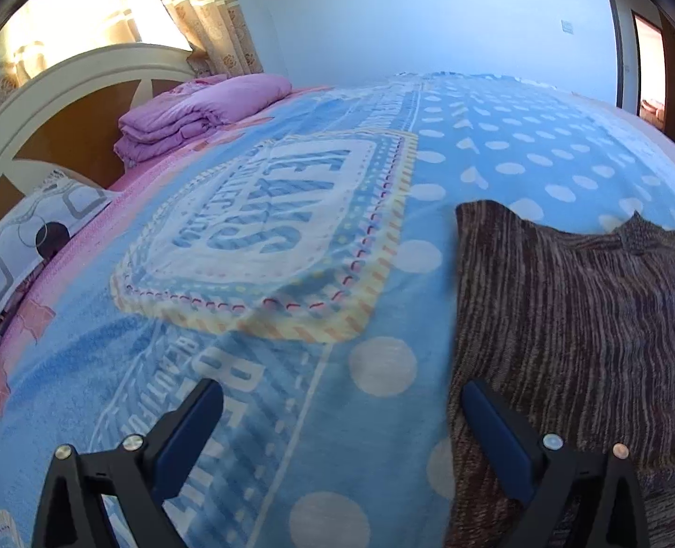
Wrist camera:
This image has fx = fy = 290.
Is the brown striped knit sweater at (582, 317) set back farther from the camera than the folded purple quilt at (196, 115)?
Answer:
No
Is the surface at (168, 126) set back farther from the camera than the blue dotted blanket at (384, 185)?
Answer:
Yes
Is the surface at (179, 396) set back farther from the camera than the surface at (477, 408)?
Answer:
Yes
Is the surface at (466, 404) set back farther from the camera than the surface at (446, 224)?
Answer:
No
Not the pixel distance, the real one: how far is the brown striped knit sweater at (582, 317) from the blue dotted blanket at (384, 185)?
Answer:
About 6.9 inches
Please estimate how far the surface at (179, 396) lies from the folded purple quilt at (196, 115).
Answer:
About 30.1 inches
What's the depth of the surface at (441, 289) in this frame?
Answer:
About 5.5 inches
